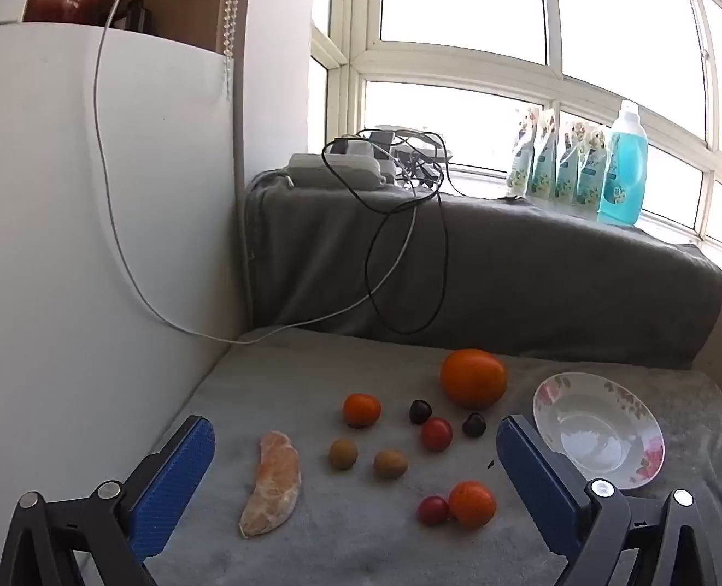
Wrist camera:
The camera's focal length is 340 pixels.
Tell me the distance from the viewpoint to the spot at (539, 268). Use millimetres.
396 mm
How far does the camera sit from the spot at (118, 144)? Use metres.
0.199 m
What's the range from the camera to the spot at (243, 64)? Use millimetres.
346 mm
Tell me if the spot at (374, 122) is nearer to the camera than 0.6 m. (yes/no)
no
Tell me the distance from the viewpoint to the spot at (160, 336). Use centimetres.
29.0 cm
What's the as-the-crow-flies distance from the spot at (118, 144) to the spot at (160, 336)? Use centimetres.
18.8 cm
